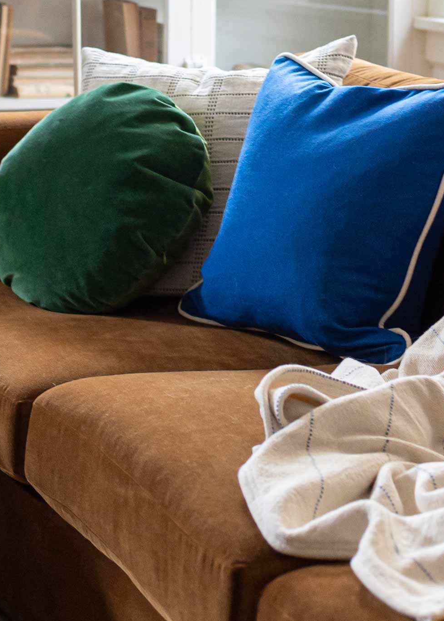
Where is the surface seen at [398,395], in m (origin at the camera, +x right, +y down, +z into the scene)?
(0.18, 0.09, 1.35)

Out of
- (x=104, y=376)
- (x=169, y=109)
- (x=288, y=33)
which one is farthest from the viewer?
(x=288, y=33)

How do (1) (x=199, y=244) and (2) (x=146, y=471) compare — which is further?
(1) (x=199, y=244)

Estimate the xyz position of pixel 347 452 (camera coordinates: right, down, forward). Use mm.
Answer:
(123, 139, 1296)

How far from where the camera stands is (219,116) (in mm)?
2172

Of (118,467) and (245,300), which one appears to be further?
(245,300)

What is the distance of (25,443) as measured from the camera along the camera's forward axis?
5.58 ft

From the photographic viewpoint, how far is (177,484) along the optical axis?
4.42 ft

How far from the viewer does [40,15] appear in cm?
341

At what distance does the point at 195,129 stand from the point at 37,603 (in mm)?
784

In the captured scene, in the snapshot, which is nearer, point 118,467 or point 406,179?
point 118,467

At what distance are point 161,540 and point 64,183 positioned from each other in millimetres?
831

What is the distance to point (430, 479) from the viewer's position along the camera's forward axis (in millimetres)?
1236

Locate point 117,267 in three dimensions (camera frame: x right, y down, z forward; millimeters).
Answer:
(-160, -66, 1986)

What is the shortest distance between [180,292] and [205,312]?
113 millimetres

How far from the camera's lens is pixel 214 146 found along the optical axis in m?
2.16

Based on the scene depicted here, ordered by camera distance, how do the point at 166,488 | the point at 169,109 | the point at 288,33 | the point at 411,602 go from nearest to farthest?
the point at 411,602 < the point at 166,488 < the point at 169,109 < the point at 288,33

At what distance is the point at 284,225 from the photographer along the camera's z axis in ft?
6.00

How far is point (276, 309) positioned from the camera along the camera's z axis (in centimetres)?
187

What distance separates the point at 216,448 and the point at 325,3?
2496 mm

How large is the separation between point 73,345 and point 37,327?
0.11 m

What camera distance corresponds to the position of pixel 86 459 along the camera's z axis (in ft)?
4.96

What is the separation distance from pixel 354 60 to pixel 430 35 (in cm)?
157
